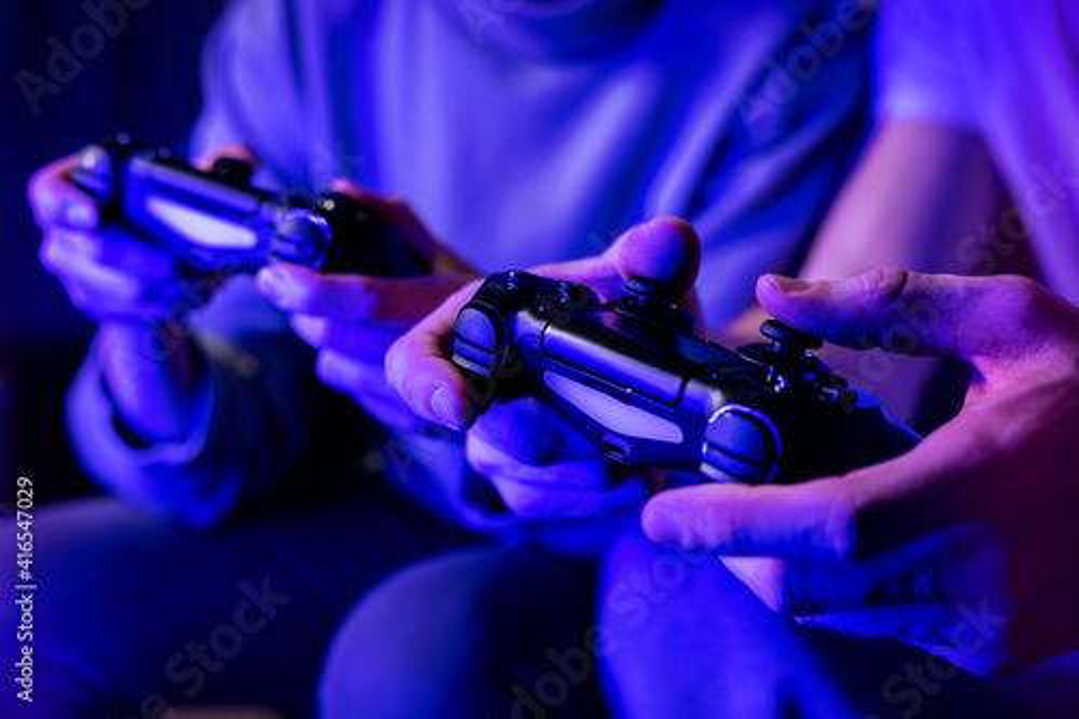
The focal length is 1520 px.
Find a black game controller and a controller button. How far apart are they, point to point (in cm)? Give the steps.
Black game controller: at (670, 385), depth: about 46.8 cm
Controller button: at (741, 445), depth: about 45.0 cm
Gap across the image: about 2.6 cm
Depth gap = 46.8 - 45.0 = 1.8 cm
Distance = sqrt(gap across the image^2 + depth gap^2) = sqrt(2.6^2 + 1.8^2) = 3.2 cm
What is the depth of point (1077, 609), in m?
0.513
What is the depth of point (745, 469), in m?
0.452
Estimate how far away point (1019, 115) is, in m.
0.695
